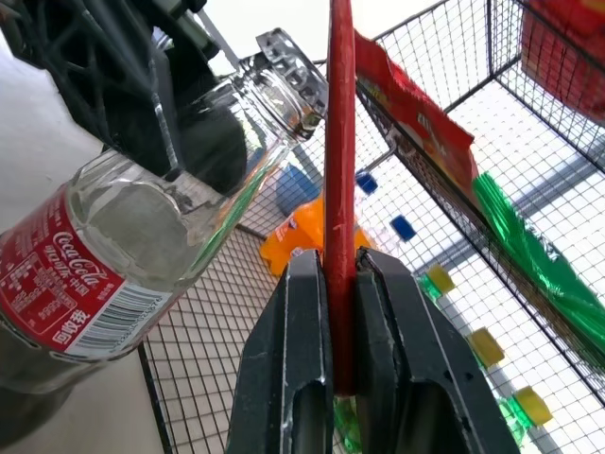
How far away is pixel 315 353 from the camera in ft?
0.202

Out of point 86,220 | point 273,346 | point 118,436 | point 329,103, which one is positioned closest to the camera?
point 273,346

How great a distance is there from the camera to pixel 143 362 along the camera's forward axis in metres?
0.216

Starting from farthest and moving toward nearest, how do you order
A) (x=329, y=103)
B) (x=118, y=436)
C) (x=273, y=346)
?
1. (x=118, y=436)
2. (x=329, y=103)
3. (x=273, y=346)

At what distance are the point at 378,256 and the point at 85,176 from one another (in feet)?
0.327

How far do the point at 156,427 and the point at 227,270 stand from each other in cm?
16.5

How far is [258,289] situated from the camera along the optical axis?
374mm

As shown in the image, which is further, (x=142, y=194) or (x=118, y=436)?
(x=118, y=436)

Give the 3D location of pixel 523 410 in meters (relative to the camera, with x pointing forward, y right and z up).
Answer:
(0.323, 0.198, -0.162)

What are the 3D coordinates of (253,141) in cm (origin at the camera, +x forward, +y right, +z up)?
(12.7, -1.5, 2.9)

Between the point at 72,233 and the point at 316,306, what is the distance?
9.0cm

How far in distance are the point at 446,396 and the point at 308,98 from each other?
105 mm

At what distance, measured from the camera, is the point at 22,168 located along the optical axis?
0.788 feet

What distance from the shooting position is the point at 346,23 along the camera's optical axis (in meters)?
0.088

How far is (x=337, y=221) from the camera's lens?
3.12 inches

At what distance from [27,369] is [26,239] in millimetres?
48

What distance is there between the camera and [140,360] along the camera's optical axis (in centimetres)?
21.5

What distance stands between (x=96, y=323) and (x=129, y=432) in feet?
0.319

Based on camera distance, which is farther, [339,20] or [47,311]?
[47,311]

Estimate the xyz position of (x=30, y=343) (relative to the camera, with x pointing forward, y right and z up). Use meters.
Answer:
(0.123, -0.090, -0.039)

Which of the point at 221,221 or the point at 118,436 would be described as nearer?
the point at 221,221

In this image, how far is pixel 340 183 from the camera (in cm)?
8.0

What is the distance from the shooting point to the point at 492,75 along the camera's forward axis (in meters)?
0.511
